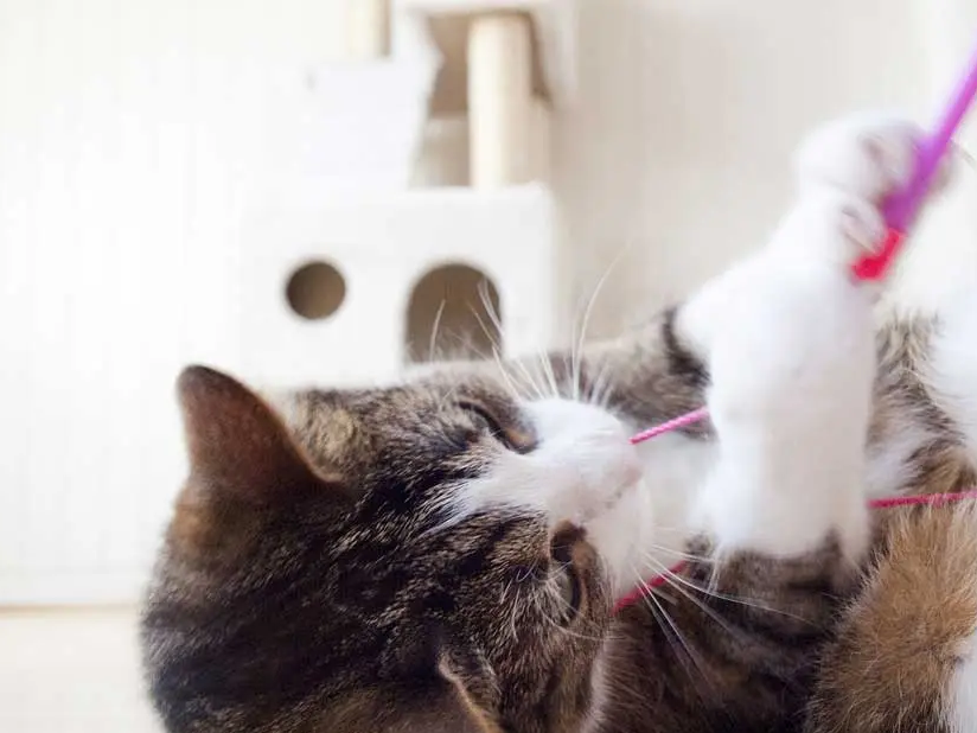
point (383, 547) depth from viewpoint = 38.0 inches
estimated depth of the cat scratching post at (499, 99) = 82.1 inches
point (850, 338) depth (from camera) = 38.0 inches
